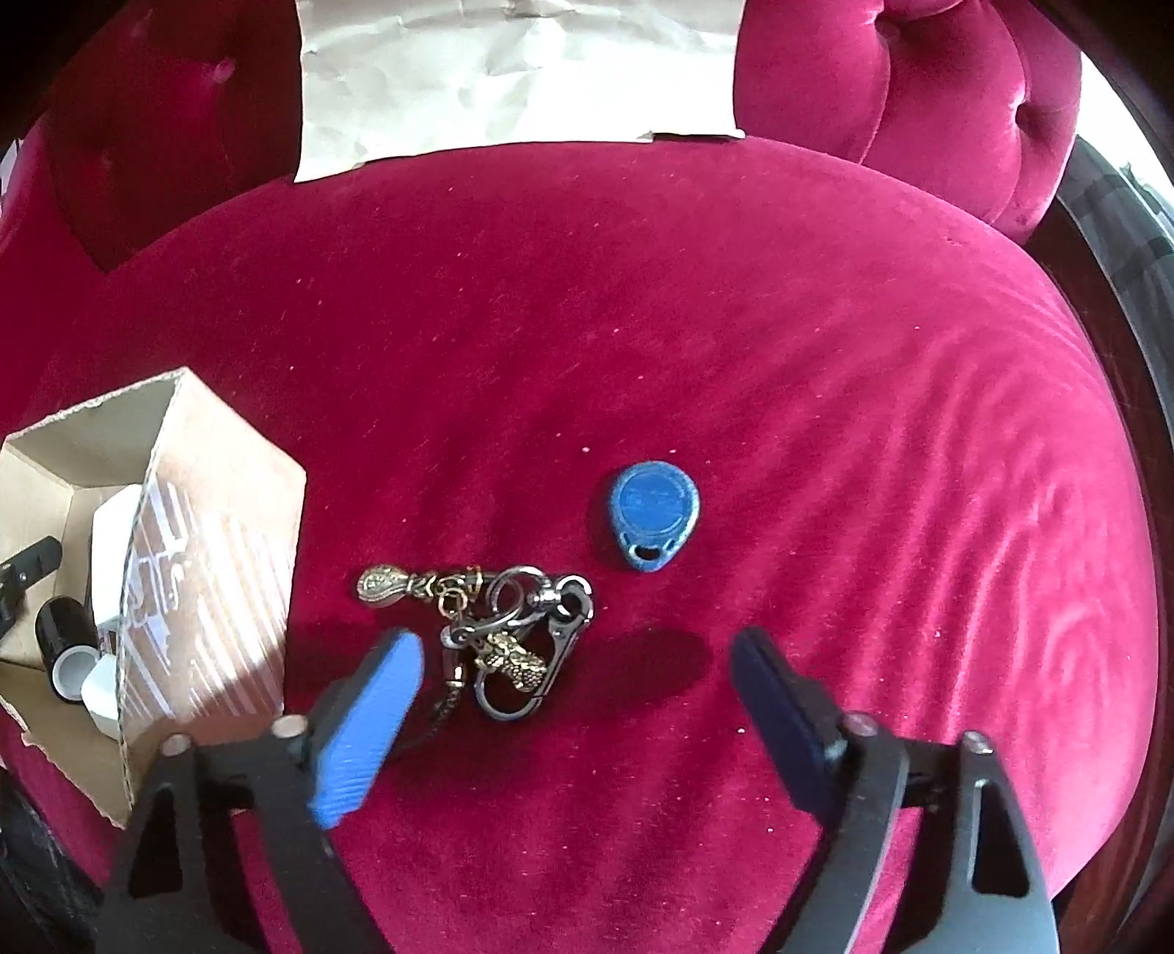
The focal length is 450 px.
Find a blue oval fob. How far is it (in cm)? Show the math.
Pixel: (654, 508)
Opposite edges: (622, 551), (679, 469)
Size in pixels = sqrt((679 - 622)^2 + (551 - 469)^2) = 100 px
Actual size ≈ 3.0 cm
Depth = focal length * actual size / size in pixels = 450 * 3.0 / 100 = 13.5 cm
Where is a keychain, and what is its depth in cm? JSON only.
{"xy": [491, 610], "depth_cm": 11.9}
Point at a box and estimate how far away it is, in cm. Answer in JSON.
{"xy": [218, 514], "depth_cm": 9.1}
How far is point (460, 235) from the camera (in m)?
0.174
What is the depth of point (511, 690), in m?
0.119
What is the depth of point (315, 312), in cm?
16.1
